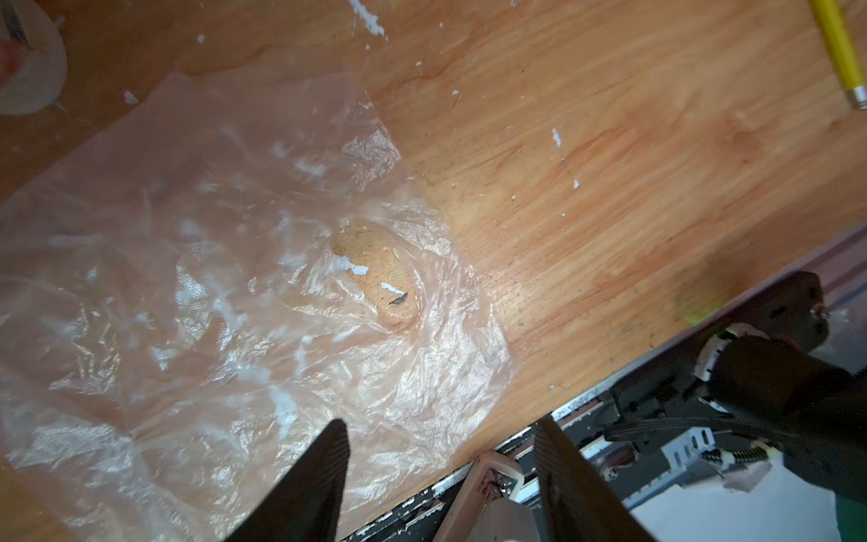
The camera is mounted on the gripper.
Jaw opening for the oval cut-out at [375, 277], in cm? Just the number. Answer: 3.5
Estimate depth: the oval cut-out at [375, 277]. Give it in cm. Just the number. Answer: 20.8
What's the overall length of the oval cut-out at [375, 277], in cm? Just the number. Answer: 8.0
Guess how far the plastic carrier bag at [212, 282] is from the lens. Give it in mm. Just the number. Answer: 192
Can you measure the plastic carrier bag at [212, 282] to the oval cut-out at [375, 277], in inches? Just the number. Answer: 4.0
